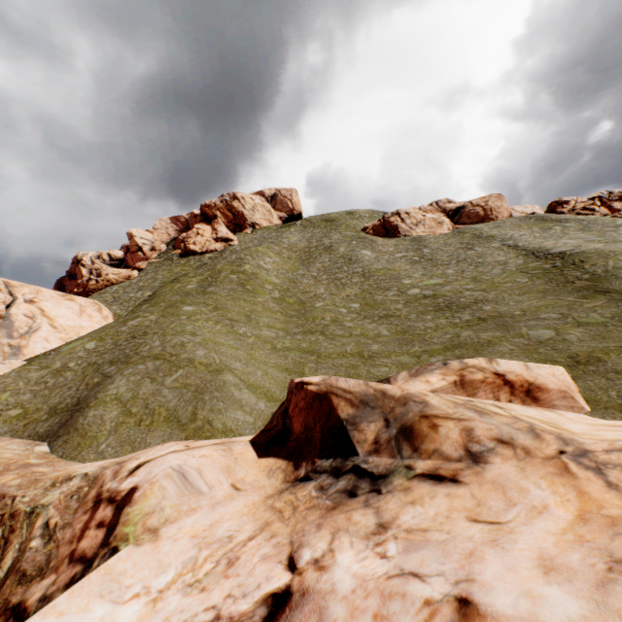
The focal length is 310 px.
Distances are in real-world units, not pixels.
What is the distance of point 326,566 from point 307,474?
3639 millimetres

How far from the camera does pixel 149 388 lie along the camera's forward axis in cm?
1464

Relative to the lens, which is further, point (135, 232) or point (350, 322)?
point (135, 232)

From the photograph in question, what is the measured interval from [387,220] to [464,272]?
104 feet

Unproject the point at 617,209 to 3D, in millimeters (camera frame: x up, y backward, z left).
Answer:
(14767, -45219, -44583)

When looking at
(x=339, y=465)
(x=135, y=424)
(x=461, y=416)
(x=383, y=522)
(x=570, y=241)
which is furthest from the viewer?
(x=570, y=241)

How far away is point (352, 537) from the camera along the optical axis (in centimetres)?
570

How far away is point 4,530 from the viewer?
8359 millimetres

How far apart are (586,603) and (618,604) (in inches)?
9.8

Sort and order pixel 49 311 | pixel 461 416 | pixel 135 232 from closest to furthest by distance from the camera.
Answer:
pixel 461 416, pixel 49 311, pixel 135 232

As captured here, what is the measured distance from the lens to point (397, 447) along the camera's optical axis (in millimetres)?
7953

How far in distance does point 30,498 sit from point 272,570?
27.0ft

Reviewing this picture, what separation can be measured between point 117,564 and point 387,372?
13.7m

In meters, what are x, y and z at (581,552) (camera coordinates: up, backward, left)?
(-3.00, -3.86, -3.36)

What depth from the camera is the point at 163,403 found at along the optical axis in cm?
1376

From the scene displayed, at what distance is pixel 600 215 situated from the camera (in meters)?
41.1

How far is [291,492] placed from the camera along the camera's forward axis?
26.7ft

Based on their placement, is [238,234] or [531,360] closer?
[531,360]

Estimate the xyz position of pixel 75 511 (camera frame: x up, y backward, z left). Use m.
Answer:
(-5.51, -8.54, 6.47)

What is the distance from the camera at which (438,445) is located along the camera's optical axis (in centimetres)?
740

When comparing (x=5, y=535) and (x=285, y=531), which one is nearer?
(x=285, y=531)

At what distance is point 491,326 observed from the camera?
761 inches

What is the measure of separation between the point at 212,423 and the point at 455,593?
35.2 ft
